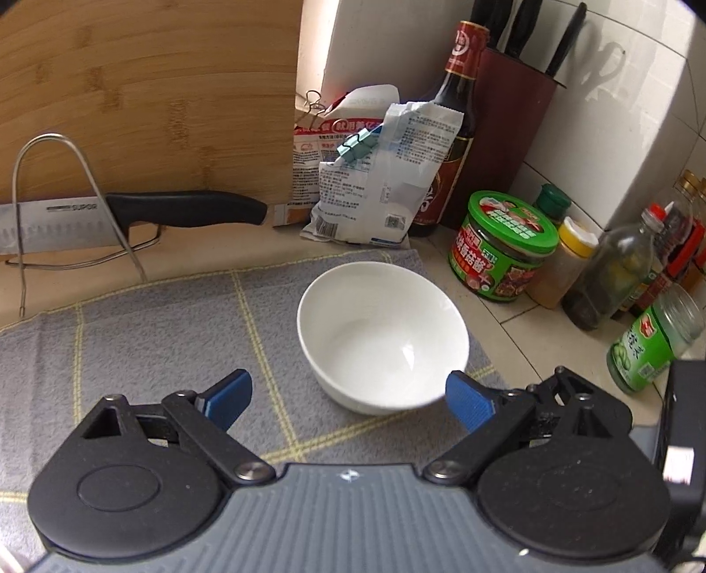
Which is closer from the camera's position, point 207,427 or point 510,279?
point 207,427

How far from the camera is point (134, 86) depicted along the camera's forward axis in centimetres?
16.9

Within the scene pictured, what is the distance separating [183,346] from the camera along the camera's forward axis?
0.728 feet

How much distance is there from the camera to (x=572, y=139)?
30.0 cm

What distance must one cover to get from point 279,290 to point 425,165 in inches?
6.88

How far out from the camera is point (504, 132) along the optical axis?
1.020 feet

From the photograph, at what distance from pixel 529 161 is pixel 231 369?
1.403 ft

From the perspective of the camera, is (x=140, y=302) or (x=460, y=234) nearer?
(x=140, y=302)

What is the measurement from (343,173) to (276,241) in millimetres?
96

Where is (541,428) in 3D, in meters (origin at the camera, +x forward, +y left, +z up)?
(0.087, -0.061, -0.042)

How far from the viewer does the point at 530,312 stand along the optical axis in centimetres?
33.0

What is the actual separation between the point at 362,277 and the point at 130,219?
0.185 metres

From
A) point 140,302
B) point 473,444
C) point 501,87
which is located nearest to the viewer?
point 473,444

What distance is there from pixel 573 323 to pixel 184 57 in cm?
48.1

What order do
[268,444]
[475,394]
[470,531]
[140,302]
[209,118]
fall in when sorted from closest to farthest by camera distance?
1. [470,531]
2. [475,394]
3. [268,444]
4. [209,118]
5. [140,302]

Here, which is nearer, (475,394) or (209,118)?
(475,394)

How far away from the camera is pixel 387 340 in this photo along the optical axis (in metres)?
0.254

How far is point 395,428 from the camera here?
214 mm

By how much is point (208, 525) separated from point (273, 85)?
28.0 cm

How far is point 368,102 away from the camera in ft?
0.975

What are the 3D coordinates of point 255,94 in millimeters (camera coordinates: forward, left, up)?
(220, 75, 162)

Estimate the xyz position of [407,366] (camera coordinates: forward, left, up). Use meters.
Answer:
(0.240, -0.044, -0.052)

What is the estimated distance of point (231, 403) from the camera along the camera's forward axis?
0.382ft
